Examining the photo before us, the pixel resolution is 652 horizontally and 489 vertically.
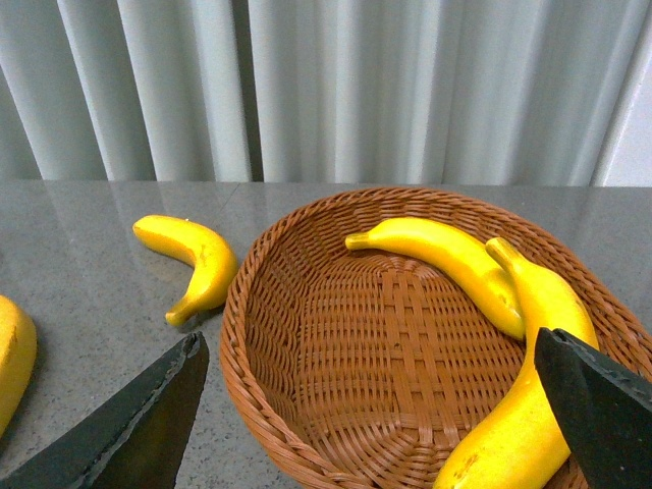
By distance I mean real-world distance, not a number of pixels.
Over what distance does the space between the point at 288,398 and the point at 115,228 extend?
362mm

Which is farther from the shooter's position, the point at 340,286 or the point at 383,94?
the point at 383,94

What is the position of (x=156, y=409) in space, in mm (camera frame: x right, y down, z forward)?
(-32, 30, 76)

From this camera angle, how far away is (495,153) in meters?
0.62

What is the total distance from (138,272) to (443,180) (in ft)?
1.58

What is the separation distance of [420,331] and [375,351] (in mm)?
44

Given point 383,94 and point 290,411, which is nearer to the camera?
point 290,411

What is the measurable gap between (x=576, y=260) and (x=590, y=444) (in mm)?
263

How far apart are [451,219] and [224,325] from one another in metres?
0.26

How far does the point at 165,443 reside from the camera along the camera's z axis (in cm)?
8.0

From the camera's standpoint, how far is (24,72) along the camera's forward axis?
1.875 ft

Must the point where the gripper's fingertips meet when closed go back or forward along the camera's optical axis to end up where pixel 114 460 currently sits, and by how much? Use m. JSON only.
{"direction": "back", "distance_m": 0.036}

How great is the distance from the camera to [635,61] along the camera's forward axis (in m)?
0.54

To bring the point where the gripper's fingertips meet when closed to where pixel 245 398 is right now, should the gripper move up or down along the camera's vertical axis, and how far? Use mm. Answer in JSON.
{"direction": "down", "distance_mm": 50}

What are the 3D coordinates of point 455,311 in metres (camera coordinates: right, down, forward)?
(0.108, 0.052, 0.339)

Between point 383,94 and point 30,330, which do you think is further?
point 383,94

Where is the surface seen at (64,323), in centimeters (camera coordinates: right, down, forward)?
(-22.5, 6.4, 34.5)

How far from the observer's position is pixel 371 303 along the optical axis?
1.147ft

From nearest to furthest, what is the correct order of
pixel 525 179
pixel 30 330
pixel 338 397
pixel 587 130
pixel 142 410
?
pixel 142 410
pixel 338 397
pixel 30 330
pixel 587 130
pixel 525 179

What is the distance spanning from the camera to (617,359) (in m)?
0.24

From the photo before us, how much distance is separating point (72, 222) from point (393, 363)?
45.4 centimetres

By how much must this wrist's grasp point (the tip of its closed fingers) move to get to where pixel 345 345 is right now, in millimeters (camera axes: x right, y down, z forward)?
(6, 50, 205)

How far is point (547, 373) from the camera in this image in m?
0.10

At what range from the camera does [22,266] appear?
1.397 ft

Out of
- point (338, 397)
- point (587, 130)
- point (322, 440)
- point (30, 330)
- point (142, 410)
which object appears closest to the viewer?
point (142, 410)

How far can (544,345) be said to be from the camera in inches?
3.83

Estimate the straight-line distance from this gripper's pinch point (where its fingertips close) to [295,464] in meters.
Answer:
0.09
